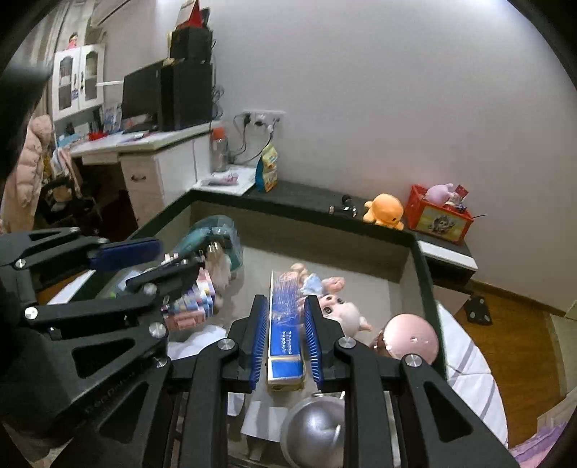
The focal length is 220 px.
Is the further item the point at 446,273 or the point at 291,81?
the point at 291,81

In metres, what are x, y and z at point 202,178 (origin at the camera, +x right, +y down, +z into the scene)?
(-0.443, -0.372, 1.115)

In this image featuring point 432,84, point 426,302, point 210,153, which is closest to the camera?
point 426,302

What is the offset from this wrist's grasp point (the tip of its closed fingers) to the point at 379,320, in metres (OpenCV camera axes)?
(0.091, 0.034, 0.062)

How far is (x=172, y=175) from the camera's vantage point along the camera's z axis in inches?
35.44

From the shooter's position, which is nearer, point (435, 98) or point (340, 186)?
point (435, 98)

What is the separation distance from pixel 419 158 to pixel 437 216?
316 mm

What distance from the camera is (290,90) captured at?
0.925 metres

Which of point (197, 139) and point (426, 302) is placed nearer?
point (426, 302)

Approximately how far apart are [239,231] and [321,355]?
0.215m

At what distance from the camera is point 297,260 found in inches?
9.88

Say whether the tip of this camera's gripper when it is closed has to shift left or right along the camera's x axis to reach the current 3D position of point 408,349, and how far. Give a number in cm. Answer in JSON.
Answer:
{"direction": "right", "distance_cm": 7.6}

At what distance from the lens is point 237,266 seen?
205 mm

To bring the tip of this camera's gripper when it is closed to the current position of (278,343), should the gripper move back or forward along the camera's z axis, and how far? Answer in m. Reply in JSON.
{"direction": "back", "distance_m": 0.020}

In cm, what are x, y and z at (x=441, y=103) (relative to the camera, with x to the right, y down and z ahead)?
(76.2, -69.3, 69.9)

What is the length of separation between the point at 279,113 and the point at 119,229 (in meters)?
1.482

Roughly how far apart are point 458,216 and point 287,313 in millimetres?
1068

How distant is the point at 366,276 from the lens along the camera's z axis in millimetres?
238

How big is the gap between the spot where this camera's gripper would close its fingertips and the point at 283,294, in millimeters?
26

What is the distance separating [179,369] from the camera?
0.212 feet

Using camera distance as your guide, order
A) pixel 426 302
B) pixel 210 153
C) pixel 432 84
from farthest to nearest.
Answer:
1. pixel 210 153
2. pixel 432 84
3. pixel 426 302

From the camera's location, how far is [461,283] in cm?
80.2

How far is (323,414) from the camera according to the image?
80 millimetres

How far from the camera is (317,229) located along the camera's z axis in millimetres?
244

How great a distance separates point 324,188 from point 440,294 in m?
0.819

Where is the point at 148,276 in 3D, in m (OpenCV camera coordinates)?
(-0.074, 0.016, 0.105)

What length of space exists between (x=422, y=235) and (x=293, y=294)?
97.5cm
